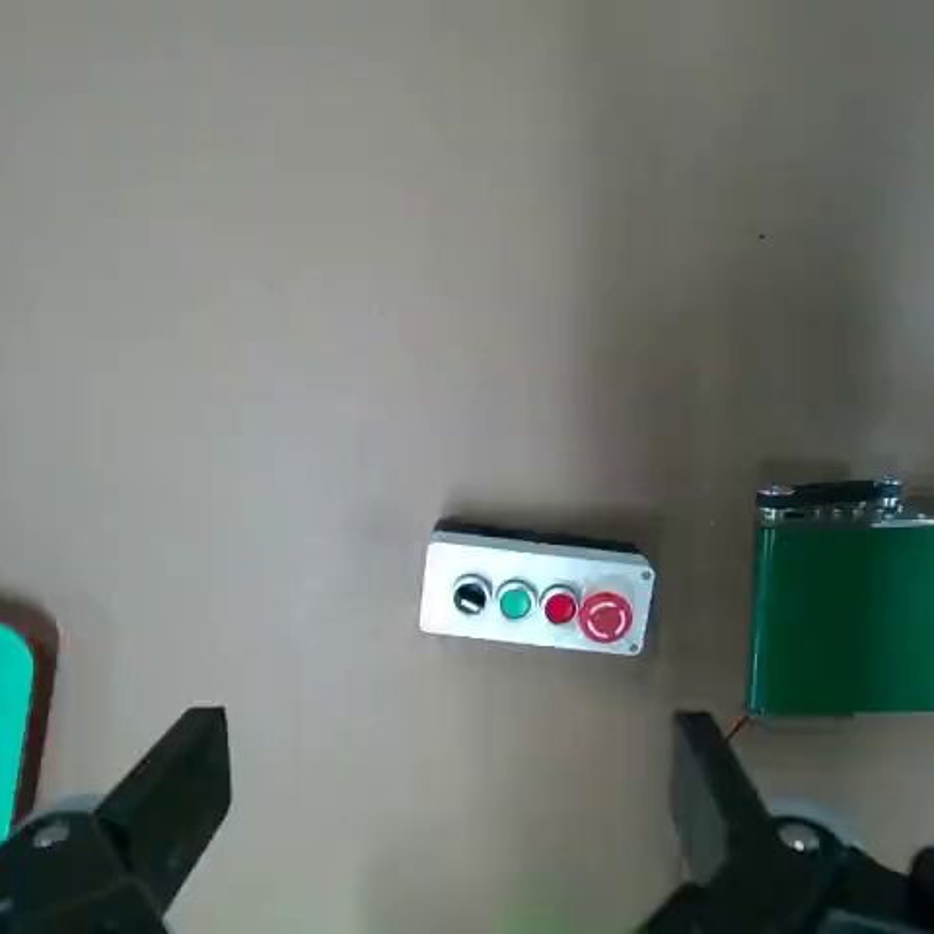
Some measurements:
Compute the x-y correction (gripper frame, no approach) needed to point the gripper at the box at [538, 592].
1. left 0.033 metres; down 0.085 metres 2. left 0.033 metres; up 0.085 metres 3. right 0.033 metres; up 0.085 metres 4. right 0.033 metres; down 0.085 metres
4

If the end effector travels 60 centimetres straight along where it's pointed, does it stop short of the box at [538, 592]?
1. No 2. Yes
1

